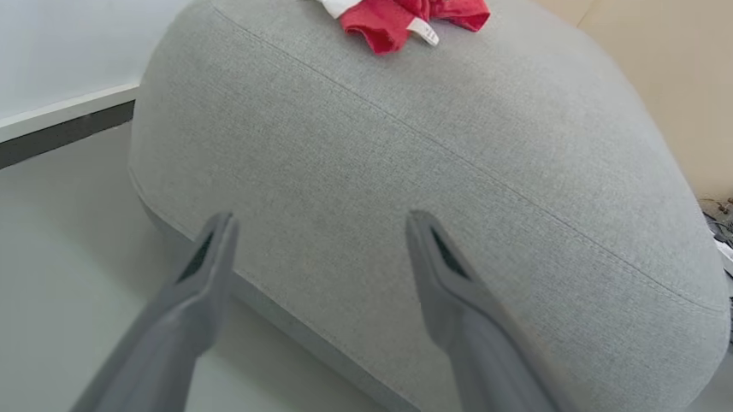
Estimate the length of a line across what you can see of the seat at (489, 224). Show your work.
Physical span ≈ 51.1 cm
Edges: (188, 5), (708, 383)
Span in pixels = √((708 - 188)² + (383 - 5)²) = 643 px
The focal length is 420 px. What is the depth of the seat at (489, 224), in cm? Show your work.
Distance from the camera = focal length · physical span / span in pixels = 420 · 51.1 / 643 = 33.4 cm
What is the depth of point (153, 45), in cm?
66.5
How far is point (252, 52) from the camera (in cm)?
33.9
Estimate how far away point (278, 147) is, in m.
0.34
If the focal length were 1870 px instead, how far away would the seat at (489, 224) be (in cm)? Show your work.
Distance from the camera = focal length · physical span / span in pixels = 1870 · 51.1 / 643 = 148.6 cm
